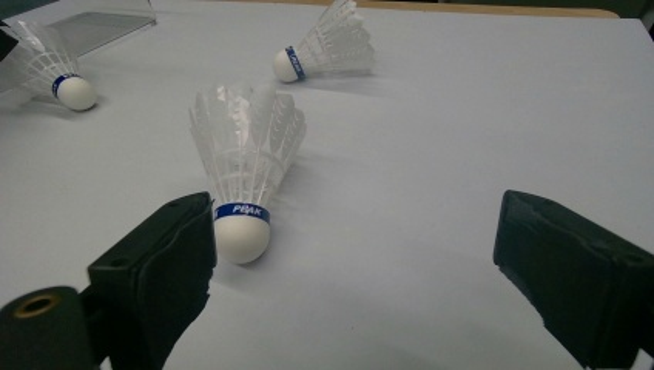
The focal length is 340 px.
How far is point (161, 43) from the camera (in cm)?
37.7
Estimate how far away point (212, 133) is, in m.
0.158
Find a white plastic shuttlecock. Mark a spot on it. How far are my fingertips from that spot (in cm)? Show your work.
Where the fingertips would meet: pixel (353, 204), depth ~ 11.2 cm
White plastic shuttlecock: pixel (249, 127), depth ~ 15.7 cm
Ahead = object depth - fingertip depth = 15.7 - 11.2 = 4.5 cm
Right of the fingertips ~ -4.5 cm
Down from the fingertips ~ -3.4 cm
Distance = sqrt(ahead**2 + right**2 + down**2) = sqrt(4.5**2 + (-4.5)**2 + (-3.4)**2) = 7.2 cm
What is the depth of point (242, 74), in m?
0.304
